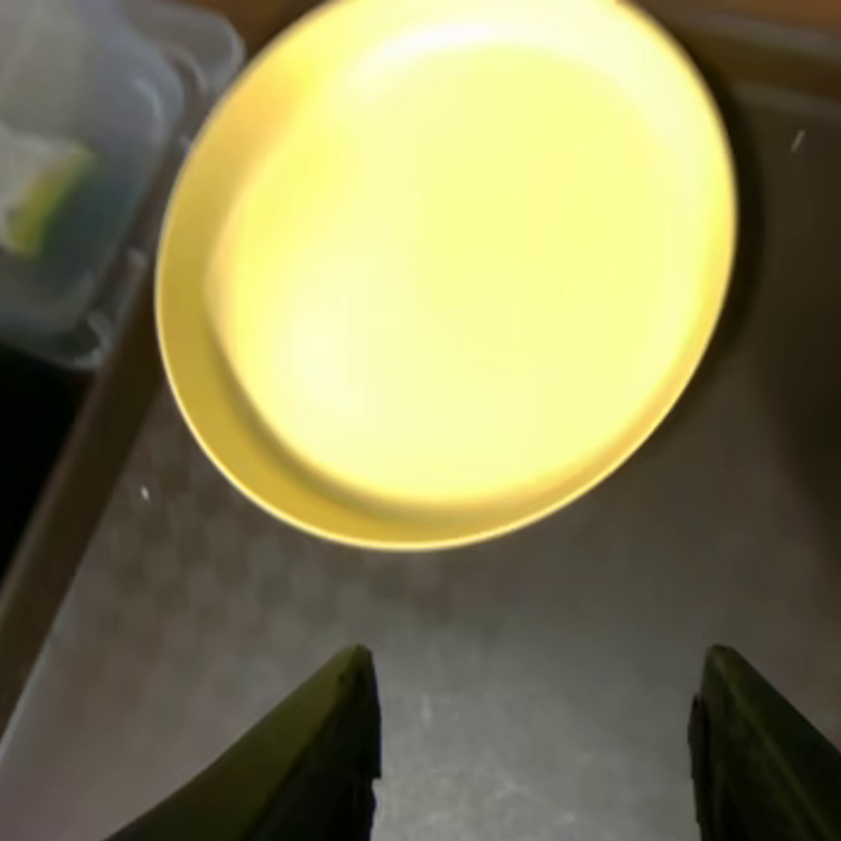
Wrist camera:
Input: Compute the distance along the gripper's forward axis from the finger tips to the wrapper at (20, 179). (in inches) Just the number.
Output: 8.1
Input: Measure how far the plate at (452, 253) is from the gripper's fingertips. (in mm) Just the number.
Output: 182
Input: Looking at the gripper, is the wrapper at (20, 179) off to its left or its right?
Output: left
